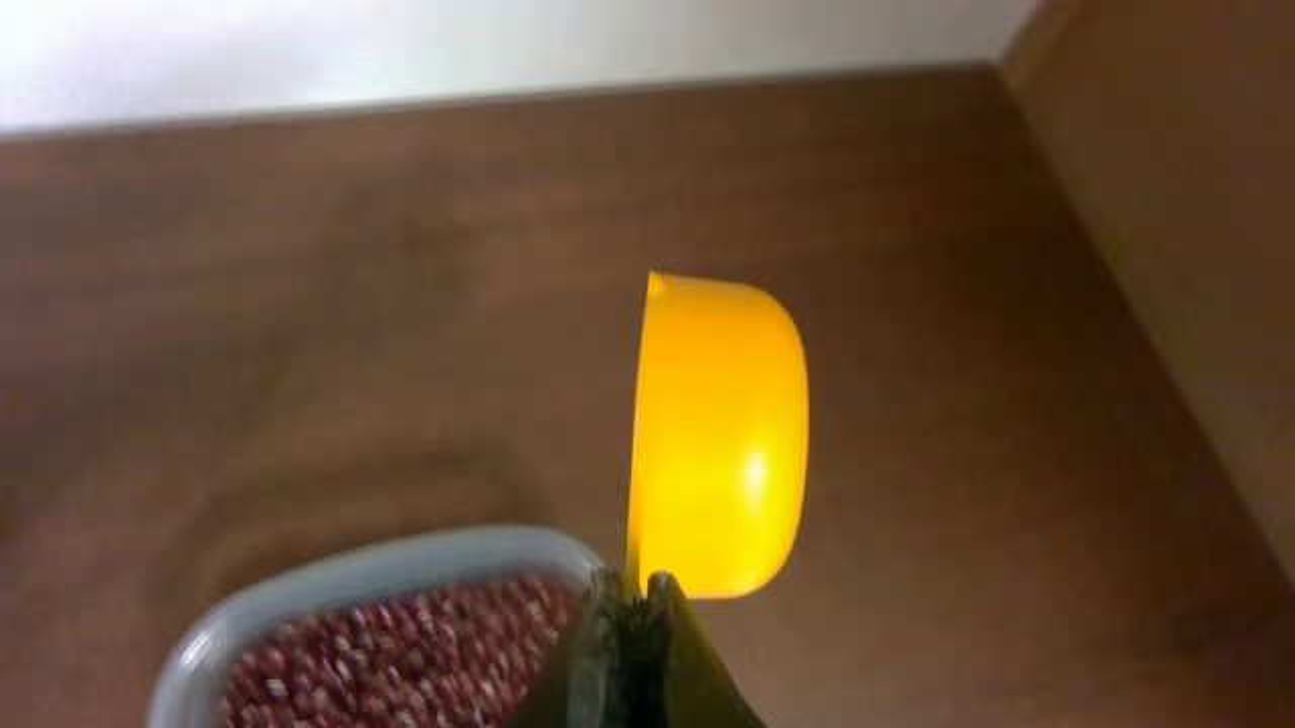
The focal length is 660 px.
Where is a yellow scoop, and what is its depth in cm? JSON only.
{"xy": [721, 411], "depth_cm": 10.9}
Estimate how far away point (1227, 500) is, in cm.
38.4
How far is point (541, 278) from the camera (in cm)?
38.1
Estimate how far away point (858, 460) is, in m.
0.361
